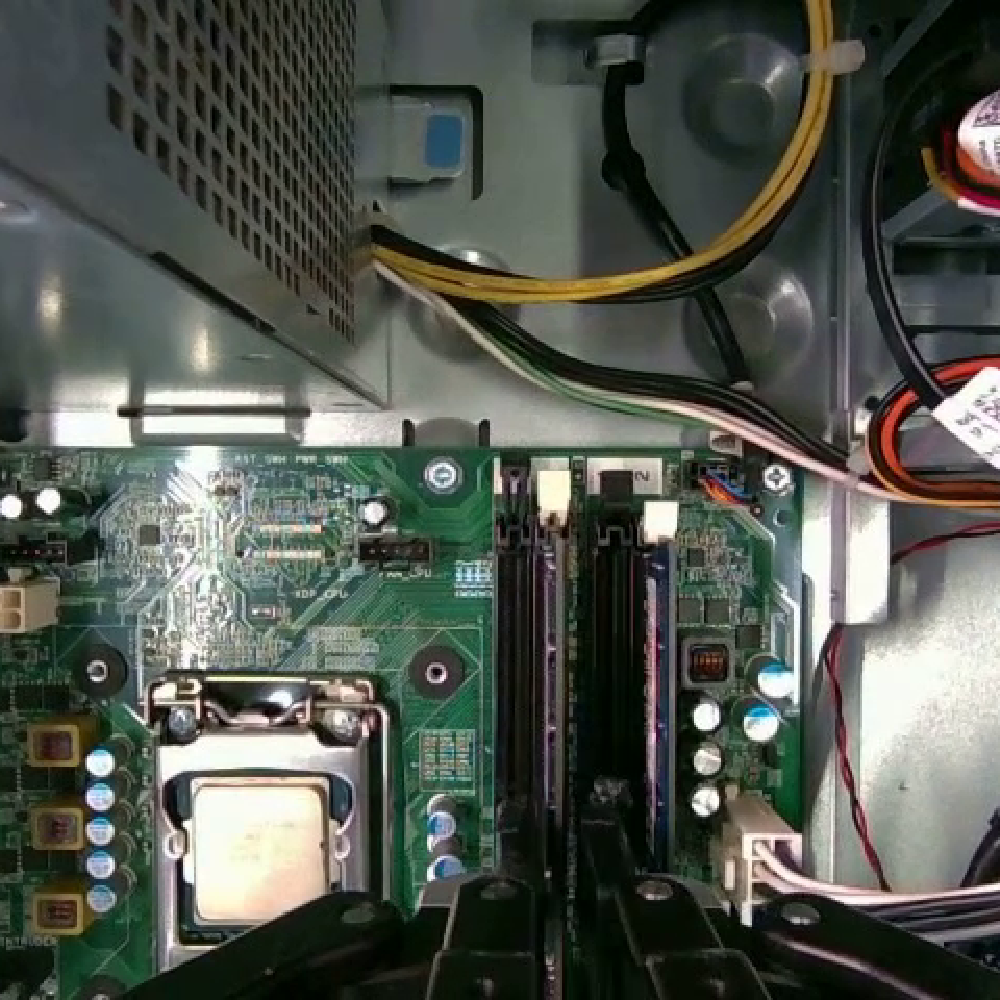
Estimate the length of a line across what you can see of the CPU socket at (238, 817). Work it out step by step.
Actual size ≈ 5.0 cm
Opposite edges: (155, 821), (390, 811)
Size in pixels = sqrt((390 - 155)^2 + (821 - 811)^2) = 235 px
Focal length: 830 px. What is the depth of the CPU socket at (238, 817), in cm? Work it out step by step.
Depth = focal length * actual size / size in pixels = 830 * 5.0 / 235 = 17.7 cm
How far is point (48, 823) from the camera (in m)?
0.177
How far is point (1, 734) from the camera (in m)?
0.182
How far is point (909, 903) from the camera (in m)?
0.138
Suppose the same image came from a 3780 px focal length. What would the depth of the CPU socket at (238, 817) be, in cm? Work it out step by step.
Depth = focal length * actual size / size in pixels = 3780 * 5.0 / 235 = 80.4 cm
